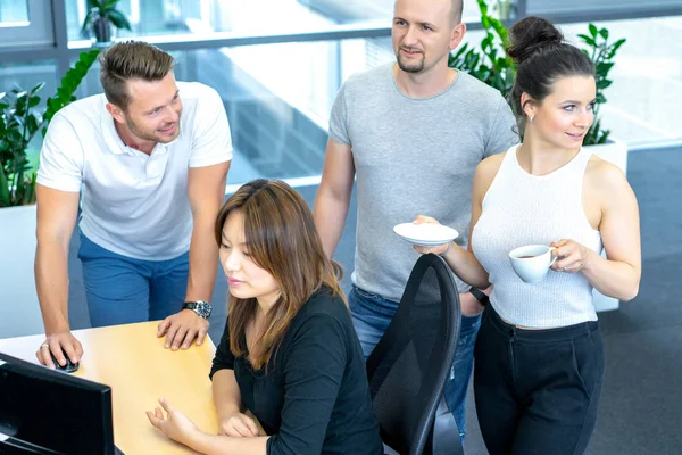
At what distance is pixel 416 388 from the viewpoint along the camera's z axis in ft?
6.77

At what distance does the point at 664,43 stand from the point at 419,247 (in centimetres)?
482

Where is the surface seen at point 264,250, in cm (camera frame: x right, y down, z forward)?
(-15, 5, 199)

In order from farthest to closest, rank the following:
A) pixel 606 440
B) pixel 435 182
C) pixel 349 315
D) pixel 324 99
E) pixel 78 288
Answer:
pixel 324 99, pixel 78 288, pixel 606 440, pixel 435 182, pixel 349 315

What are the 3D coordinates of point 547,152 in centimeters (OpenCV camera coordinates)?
(46, -17, 225)

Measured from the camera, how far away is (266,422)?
6.79ft

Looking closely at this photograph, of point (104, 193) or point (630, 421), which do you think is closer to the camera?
point (104, 193)

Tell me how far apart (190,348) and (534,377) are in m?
0.85

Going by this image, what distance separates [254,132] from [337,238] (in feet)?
10.4

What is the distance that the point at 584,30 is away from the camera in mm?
6199

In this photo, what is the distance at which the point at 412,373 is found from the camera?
2.10 m

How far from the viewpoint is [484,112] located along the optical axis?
100 inches

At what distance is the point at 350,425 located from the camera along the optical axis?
203 centimetres

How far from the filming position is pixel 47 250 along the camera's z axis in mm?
2629

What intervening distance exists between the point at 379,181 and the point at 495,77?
2324 mm

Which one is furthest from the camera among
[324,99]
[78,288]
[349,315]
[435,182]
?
[324,99]

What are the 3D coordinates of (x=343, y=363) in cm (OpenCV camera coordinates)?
(1, 26, 196)

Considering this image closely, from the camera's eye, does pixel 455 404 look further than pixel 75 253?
No

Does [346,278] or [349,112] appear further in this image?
[346,278]

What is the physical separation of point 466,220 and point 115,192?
0.98m

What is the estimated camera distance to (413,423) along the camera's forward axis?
6.65ft

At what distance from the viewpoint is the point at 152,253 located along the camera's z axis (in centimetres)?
294

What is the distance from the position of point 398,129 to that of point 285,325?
78 centimetres
